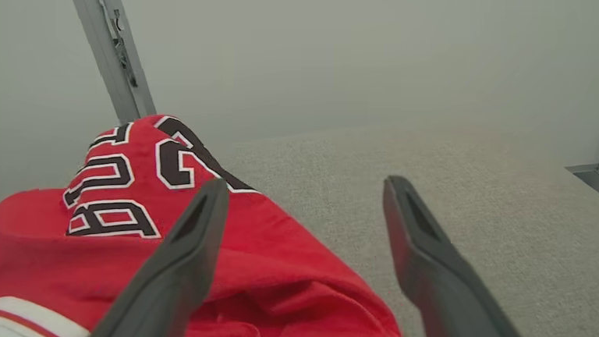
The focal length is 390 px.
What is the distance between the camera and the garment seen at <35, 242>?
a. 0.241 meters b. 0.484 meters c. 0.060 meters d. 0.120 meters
a
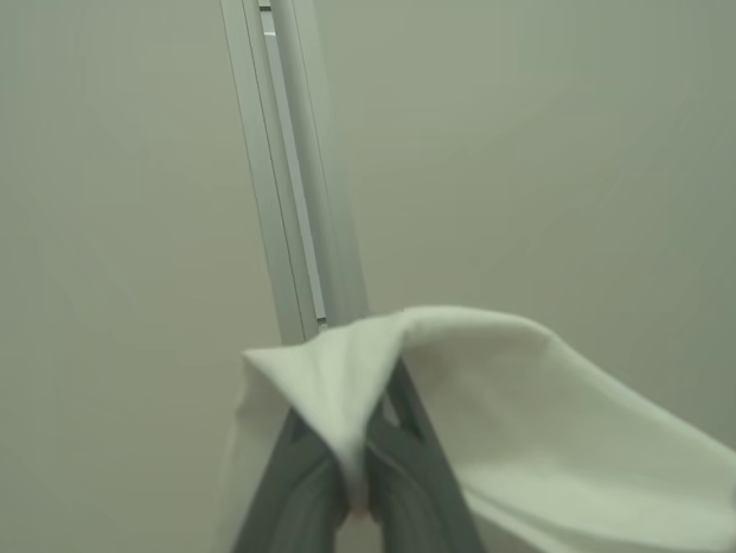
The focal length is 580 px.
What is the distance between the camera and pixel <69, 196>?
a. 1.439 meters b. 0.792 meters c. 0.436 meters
c
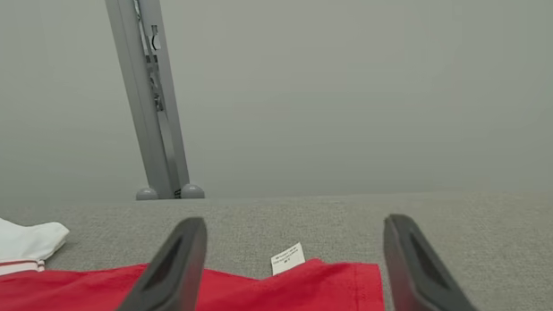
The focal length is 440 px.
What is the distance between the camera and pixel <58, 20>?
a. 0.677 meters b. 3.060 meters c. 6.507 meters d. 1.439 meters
a
